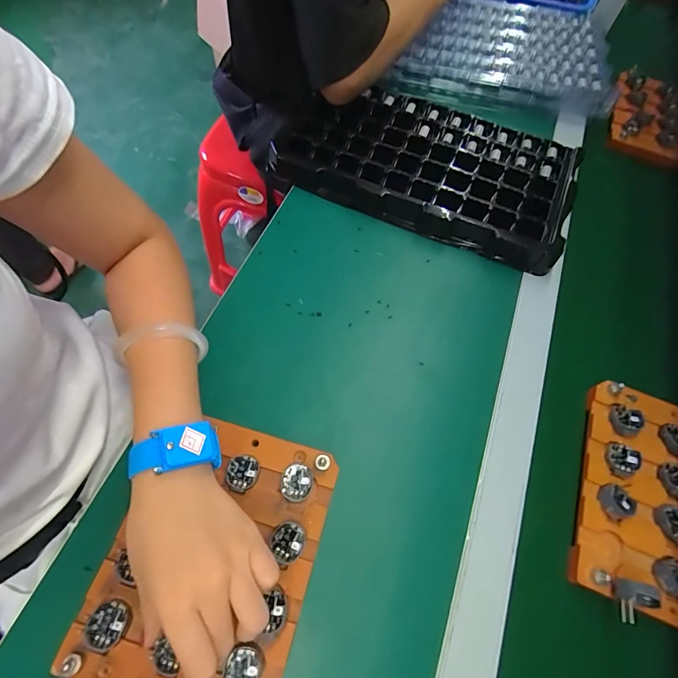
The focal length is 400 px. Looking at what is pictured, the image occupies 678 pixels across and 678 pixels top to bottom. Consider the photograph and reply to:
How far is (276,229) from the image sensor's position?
46.6 centimetres

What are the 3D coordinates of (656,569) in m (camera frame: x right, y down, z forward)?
(0.257, 0.187, 0.321)

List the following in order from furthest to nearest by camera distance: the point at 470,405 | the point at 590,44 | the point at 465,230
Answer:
the point at 590,44
the point at 465,230
the point at 470,405

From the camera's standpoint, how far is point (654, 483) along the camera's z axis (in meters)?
0.353

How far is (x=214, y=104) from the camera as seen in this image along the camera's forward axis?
1.390 m

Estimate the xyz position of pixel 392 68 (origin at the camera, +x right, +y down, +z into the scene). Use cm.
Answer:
(7.7, -38.8, 57.0)

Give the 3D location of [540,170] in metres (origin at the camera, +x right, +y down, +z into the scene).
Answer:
(0.252, -0.211, 0.495)

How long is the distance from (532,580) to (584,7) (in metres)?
0.854

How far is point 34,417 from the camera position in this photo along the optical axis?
24.5cm

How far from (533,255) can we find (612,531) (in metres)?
0.273

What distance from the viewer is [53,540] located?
304 millimetres

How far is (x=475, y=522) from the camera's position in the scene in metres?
0.333

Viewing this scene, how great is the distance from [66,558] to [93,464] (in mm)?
71

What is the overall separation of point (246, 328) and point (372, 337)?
0.132 m

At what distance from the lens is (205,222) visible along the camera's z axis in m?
0.904

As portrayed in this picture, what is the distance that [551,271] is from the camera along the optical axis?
0.449 m

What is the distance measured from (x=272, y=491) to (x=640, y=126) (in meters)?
0.709

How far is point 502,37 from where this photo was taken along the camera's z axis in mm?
613

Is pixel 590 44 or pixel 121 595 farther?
pixel 590 44

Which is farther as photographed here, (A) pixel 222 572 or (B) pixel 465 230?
(B) pixel 465 230

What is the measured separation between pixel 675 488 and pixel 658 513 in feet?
0.096

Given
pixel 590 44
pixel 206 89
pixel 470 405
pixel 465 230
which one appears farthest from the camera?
pixel 206 89

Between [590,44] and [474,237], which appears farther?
[590,44]
